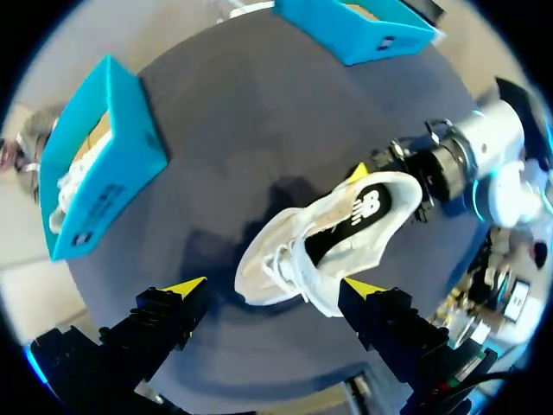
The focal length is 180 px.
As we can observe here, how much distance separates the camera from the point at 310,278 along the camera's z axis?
18.8 centimetres

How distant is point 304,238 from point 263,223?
0.103m

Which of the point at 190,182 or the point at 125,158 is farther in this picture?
the point at 190,182

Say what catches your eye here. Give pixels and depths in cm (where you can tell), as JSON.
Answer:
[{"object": "shoe", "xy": [320, 242], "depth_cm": 25.6}, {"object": "dark insole", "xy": [346, 220]}]

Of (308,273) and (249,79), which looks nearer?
(308,273)

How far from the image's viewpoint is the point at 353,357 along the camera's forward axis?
0.962ft

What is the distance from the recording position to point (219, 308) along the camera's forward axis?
289mm

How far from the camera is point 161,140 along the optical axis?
0.924 ft

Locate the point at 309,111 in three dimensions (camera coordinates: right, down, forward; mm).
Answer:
(61, -176, 282)

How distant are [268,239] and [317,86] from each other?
29.0cm

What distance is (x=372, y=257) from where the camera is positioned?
0.618ft

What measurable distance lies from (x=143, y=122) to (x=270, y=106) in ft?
0.768

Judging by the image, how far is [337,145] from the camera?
0.284 meters

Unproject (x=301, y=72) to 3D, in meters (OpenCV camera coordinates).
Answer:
(0.051, -0.273, 0.279)

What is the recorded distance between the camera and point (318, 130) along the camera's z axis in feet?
0.927

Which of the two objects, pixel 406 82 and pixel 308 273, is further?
pixel 406 82

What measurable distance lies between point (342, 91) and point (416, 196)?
241 mm

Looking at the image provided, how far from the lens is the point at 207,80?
27.8 cm
